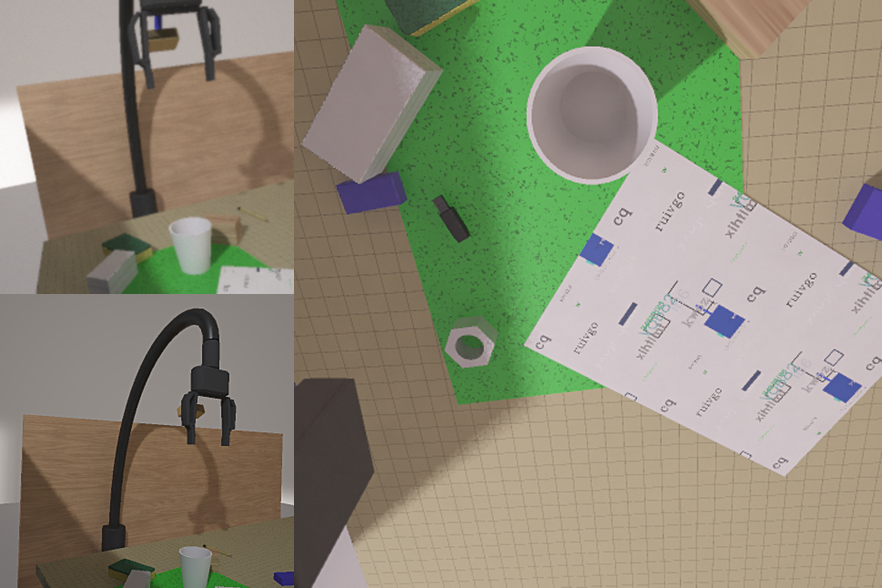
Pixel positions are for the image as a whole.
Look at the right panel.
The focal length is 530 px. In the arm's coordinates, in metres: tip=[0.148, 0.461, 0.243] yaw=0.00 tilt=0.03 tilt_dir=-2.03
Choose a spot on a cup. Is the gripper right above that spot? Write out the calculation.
Cup: pixel (592, 116)
Where the gripper would land: (608, 142)
Gap right in the picture ~ -0.012 m
Gap up in the picture ~ 0.018 m
Picture right, in the arm's axes = (cos(yaw), sin(yaw)) = (cos(0.00), sin(0.00)) = (1.000, 0.000)
Picture up, in the arm's axes = (-sin(yaw), cos(yaw)) = (0.000, 1.000)
Move = gap right * picture right + gap up * picture up = -0.012 * (1.000, 0.000) + 0.018 * (0.000, 1.000) = (-0.012, 0.018) m
New position = tip + move = (0.148, 0.461) + (-0.012, 0.018) = (0.136, 0.479) m
Distance to move = sqrt((-0.012)**2 + 0.018**2) = 0.022 m
Lined up (within 0.02 m)? 0.022 >= 0.02, so no
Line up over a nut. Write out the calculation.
Nut: pixel (467, 351)
Where the gripper would land: (608, 142)
Gap right in the picture ~ -0.126 m
Gap up in the picture ~ -0.179 m
Picture right, in the arm's axes = (cos(yaw), sin(yaw)) = (cos(0.00), sin(0.00)) = (1.000, 0.000)
Picture up, in the arm's axes = (-sin(yaw), cos(yaw)) = (0.000, 1.000)
Move = gap right * picture right + gap up * picture up = -0.126 * (1.000, 0.000) + (-0.179) * (0.000, 1.000) = (-0.126, -0.179) m
New position = tip + move = (0.148, 0.461) + (-0.126, -0.179) = (0.022, 0.282) m
Distance to move = sqrt((-0.126)**2 + (-0.179)**2) = 0.219 m
Lined up already (within 0.02 m)? 0.219 >= 0.02, so no
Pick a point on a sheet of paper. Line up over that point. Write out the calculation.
Sheet of paper: pixel (723, 315)
Where the gripper would land: (608, 142)
Gap right in the picture ~ 0.100 m
Gap up in the picture ~ -0.150 m
Picture right, in the arm's axes = (cos(yaw), sin(yaw)) = (cos(0.00), sin(0.00)) = (1.000, 0.000)
Picture up, in the arm's axes = (-sin(yaw), cos(yaw)) = (0.000, 1.000)
Move = gap right * picture right + gap up * picture up = 0.100 * (1.000, 0.000) + (-0.150) * (0.000, 1.000) = (0.100, -0.150) m
New position = tip + move = (0.148, 0.461) + (0.100, -0.150) = (0.248, 0.311) m
Distance to move = sqrt(0.100**2 + (-0.150)**2) = 0.180 m
Lined up already (within 0.02 m)? 0.180 >= 0.02, so no
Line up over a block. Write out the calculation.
Block: pixel (371, 103)
Where the gripper would land: (608, 142)
Gap right in the picture ~ -0.158 m
Gap up in the picture ~ 0.032 m
Picture right, in the arm's axes = (cos(yaw), sin(yaw)) = (cos(0.00), sin(0.00)) = (1.000, 0.000)
Picture up, in the arm's axes = (-sin(yaw), cos(yaw)) = (0.000, 1.000)
Move = gap right * picture right + gap up * picture up = -0.158 * (1.000, 0.000) + 0.032 * (0.000, 1.000) = (-0.158, 0.032) m
New position = tip + move = (0.148, 0.461) + (-0.158, 0.032) = (-0.010, 0.493) m
Distance to move = sqrt((-0.158)**2 + 0.032**2) = 0.161 m
Lined up already (within 0.02 m)? 0.161 >= 0.02, so no
